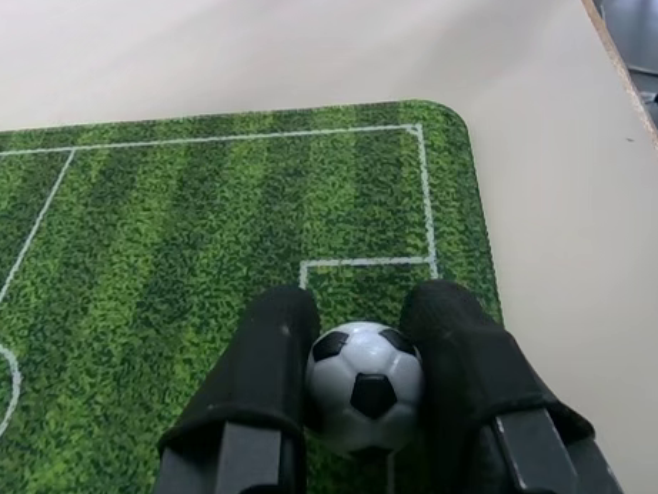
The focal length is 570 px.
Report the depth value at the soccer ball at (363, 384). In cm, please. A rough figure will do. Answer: 8 cm.
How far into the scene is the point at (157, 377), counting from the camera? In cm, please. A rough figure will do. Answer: Around 11 cm.
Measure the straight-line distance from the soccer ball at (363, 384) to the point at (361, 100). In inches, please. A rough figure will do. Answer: Somewhere around 5 in.
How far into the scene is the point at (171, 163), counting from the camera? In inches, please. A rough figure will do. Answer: Roughly 6 in.
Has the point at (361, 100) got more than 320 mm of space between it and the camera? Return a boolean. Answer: false
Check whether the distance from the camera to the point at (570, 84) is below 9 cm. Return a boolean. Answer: false
